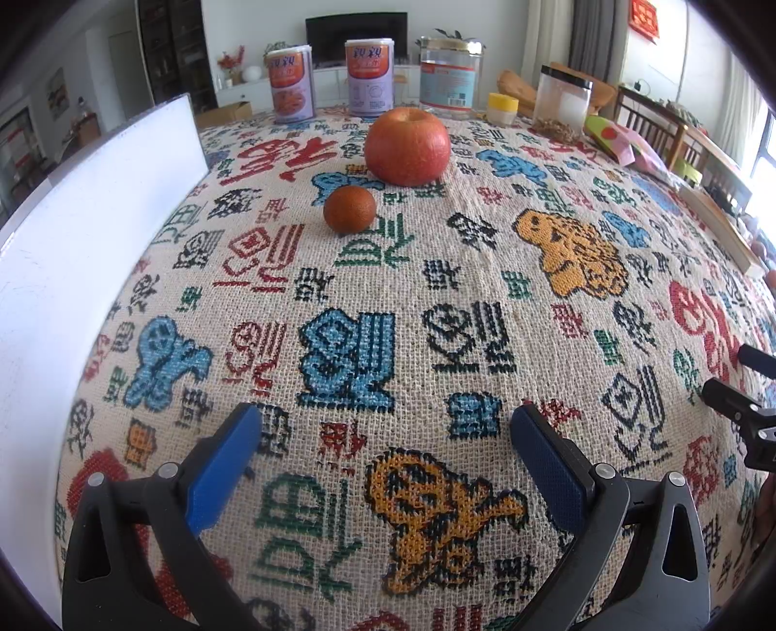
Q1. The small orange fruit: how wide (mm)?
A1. 32 millimeters

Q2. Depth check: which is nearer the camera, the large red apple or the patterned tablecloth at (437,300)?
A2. the patterned tablecloth

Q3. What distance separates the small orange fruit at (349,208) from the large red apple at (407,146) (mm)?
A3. 71 millimeters

